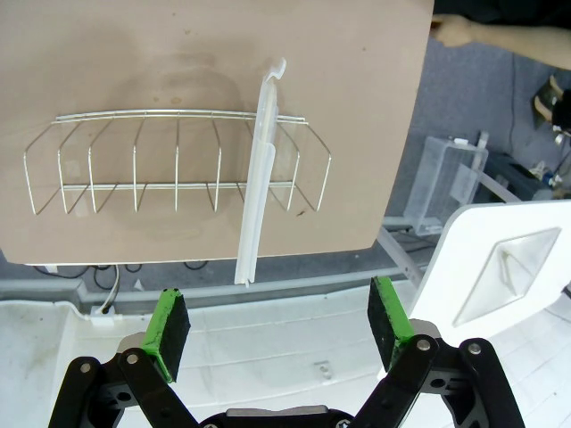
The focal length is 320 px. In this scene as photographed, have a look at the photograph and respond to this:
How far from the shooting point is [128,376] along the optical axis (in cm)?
8.2

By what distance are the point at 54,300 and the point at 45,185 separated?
143.6 cm

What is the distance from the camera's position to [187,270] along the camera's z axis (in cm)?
156.3

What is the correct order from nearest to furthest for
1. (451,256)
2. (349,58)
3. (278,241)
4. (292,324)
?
(349,58) → (278,241) → (451,256) → (292,324)

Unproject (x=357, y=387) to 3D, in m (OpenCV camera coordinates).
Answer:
(0.323, 0.753, 1.309)

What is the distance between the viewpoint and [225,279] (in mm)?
1661

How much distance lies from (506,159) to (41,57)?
7.193 ft

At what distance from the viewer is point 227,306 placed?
5.483 ft

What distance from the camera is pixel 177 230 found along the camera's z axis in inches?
16.21

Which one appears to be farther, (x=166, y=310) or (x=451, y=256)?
(x=451, y=256)

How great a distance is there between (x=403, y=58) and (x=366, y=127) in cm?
10.9

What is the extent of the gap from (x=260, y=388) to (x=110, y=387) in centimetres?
135.5

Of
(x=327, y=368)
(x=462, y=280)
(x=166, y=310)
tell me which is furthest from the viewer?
(x=327, y=368)

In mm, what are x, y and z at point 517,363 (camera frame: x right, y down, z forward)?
(1310, 806, 1366)

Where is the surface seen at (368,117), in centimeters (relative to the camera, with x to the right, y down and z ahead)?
(10.9, -13.6, 40.5)

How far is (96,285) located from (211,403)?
857mm

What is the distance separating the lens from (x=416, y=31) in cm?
35.4

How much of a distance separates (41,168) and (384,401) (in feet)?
1.366

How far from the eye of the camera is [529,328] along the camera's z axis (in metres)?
1.602

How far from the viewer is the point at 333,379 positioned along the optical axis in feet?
4.389

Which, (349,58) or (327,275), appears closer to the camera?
(349,58)

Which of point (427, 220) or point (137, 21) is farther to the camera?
point (427, 220)

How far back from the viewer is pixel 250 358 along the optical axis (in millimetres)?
1399
